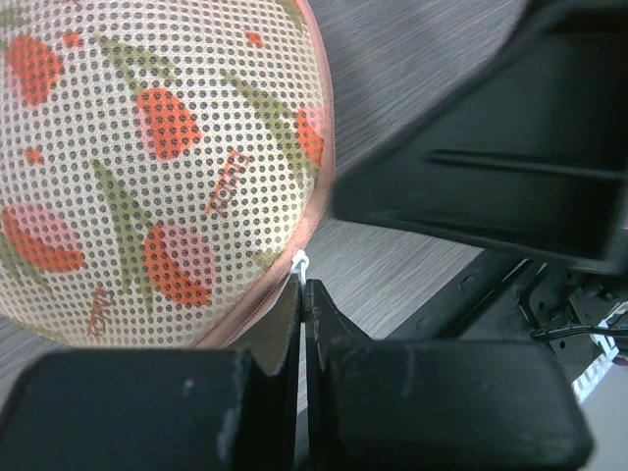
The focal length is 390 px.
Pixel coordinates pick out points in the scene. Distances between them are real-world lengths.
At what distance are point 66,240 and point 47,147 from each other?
0.098 feet

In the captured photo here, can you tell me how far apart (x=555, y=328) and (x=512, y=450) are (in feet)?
1.12

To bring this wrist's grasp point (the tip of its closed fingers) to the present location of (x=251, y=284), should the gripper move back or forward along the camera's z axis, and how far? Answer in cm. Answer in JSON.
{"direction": "back", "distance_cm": 2.0}

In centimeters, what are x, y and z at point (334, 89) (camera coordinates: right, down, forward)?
(1.3, -10.0, 25.9)

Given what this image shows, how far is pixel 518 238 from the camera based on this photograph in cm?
10.6

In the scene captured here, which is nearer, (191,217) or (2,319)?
(191,217)

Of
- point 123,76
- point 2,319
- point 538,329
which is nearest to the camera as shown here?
point 123,76

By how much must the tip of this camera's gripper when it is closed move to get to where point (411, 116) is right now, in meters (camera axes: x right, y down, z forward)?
(0.074, -0.107, 0.131)

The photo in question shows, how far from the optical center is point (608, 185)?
0.09 m

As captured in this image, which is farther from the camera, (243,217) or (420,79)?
(420,79)

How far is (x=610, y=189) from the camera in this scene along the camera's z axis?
0.306 ft

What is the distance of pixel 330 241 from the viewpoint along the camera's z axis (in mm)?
254

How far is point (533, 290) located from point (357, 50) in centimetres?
22.9

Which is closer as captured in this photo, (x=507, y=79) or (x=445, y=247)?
(x=507, y=79)

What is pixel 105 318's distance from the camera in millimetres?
130

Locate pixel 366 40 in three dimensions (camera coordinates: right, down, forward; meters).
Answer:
(0.036, -0.138, 0.269)

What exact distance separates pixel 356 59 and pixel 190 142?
183 mm

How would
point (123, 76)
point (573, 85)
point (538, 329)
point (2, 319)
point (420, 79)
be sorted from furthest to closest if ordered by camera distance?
1. point (538, 329)
2. point (420, 79)
3. point (2, 319)
4. point (123, 76)
5. point (573, 85)

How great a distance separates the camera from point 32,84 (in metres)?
0.12

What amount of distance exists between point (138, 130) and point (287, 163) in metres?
0.05

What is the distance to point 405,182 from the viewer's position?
116 mm

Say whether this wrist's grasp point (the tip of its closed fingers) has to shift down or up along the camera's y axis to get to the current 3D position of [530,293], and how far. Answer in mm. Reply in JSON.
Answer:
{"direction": "down", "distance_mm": 27}

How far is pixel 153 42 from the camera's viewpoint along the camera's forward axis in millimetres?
127

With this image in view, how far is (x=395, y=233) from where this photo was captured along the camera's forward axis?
272mm

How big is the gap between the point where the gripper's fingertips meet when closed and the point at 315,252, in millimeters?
101

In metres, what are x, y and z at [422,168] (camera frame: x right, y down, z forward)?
(0.032, -0.020, 0.113)

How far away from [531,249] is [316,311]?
0.197 ft
